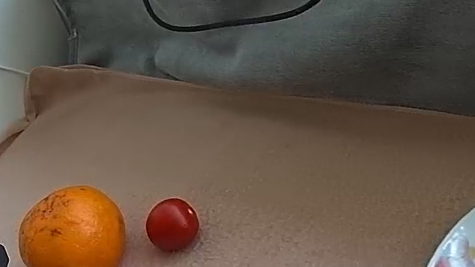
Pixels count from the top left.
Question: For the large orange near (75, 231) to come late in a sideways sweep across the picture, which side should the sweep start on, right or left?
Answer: right

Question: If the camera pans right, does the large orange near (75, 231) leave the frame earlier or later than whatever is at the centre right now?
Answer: earlier

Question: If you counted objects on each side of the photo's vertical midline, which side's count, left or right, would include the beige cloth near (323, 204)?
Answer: right

